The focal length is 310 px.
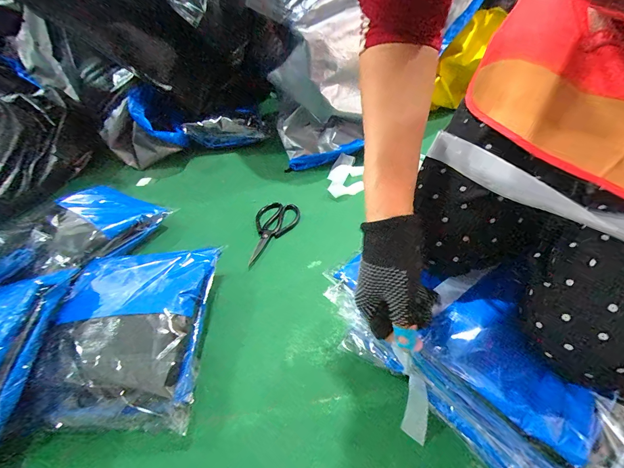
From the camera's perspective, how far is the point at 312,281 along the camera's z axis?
0.585m

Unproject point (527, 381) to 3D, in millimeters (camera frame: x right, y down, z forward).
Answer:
(195, 133, 278)

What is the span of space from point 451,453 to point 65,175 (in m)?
1.087

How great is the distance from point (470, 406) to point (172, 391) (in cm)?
35.6

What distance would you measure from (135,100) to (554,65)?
0.944 metres

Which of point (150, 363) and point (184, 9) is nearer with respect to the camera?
point (150, 363)

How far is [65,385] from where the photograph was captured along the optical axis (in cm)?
39.7

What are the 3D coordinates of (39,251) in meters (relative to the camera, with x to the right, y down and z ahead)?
(-0.476, 0.030, 0.538)

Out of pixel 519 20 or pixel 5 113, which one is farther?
pixel 5 113

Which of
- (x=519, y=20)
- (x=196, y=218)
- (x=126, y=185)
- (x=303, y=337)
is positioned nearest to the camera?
(x=519, y=20)

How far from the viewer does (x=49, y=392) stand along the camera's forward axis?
1.287 feet

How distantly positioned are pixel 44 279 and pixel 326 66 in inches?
27.76

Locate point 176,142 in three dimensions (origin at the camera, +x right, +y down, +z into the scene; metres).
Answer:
(-0.405, -0.273, 0.916)

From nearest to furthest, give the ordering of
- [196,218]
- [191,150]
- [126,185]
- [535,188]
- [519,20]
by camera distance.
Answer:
[535,188], [519,20], [196,218], [126,185], [191,150]

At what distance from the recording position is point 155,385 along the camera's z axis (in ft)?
1.305

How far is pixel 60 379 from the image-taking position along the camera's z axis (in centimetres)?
40.0

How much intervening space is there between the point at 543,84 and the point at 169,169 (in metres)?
0.895

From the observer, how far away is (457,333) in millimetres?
315

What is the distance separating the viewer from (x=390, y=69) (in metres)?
0.301

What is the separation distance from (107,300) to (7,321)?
10.8 cm

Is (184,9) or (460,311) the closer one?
(460,311)

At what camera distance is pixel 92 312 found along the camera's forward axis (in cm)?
45.6

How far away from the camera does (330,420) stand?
16.13 inches
